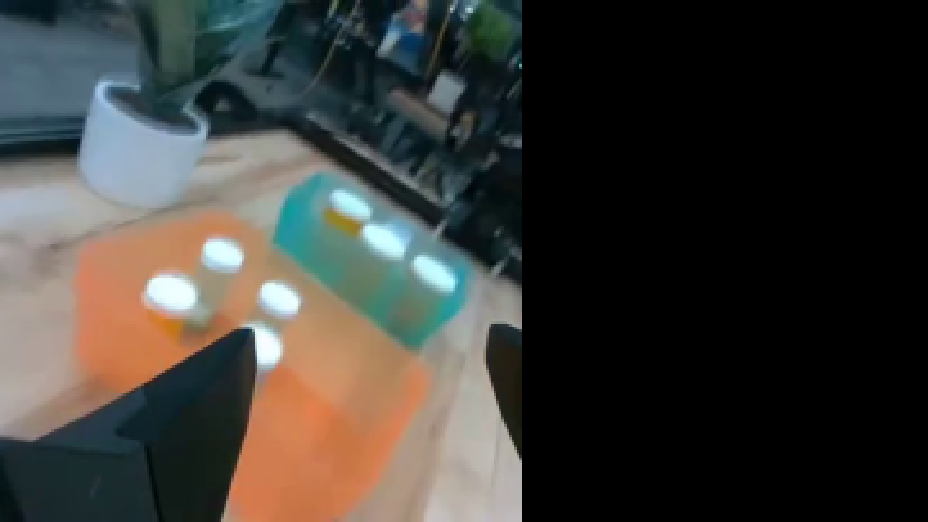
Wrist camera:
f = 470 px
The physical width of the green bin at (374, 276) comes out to one hundred seventy-eight millimetres.
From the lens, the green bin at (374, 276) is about four hundred fourteen millimetres away.
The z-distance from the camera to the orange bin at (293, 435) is two hundred ninety-four millimetres.
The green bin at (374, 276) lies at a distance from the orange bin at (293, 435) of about one hundred sixty-seven millimetres.
